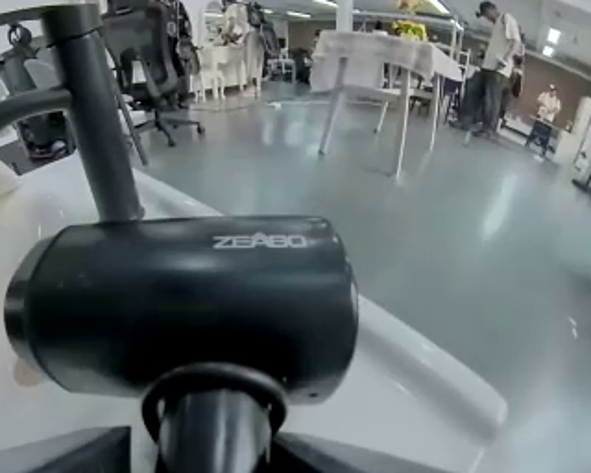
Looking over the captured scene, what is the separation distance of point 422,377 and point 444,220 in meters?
1.426

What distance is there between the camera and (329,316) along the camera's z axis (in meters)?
0.092

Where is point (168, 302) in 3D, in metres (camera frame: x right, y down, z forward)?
(-0.039, 0.020, 0.079)

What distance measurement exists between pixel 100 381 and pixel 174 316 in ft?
0.130

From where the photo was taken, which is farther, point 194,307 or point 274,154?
point 274,154

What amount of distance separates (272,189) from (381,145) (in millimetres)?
1272

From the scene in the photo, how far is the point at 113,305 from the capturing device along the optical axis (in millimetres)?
73

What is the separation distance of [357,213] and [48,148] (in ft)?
7.938

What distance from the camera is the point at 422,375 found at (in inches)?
5.26

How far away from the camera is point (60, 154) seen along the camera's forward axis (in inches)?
68.80

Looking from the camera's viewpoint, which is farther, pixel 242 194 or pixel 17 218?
pixel 242 194

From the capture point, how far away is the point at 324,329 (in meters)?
0.091

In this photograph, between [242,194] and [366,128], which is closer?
[242,194]

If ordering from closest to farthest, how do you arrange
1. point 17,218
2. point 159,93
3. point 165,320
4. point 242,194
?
point 165,320
point 17,218
point 242,194
point 159,93

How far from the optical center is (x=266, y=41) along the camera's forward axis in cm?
361.0

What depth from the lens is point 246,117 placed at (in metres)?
2.790

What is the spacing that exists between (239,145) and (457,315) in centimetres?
169.3

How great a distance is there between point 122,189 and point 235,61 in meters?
4.716

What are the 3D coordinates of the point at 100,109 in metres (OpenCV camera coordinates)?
(-0.128, -0.098, 0.163)

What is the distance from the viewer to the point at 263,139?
2.140 meters

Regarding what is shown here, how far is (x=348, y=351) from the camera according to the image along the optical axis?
0.312ft

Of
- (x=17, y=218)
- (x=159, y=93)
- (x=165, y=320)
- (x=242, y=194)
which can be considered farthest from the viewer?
(x=159, y=93)

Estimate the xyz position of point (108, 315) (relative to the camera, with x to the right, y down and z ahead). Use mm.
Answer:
(-58, 24, 72)
